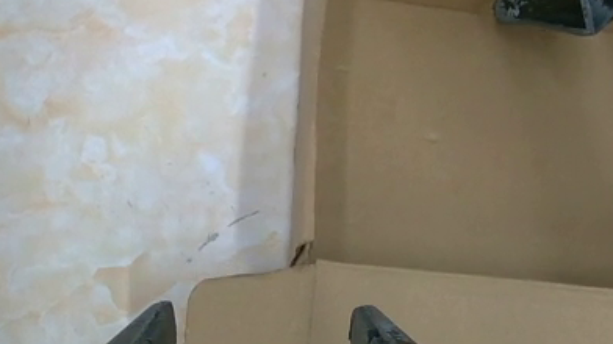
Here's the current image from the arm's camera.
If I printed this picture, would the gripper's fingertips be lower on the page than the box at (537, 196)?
yes

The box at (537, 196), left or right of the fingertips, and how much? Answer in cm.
right: 15.8

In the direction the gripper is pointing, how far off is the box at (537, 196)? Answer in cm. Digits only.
17.5

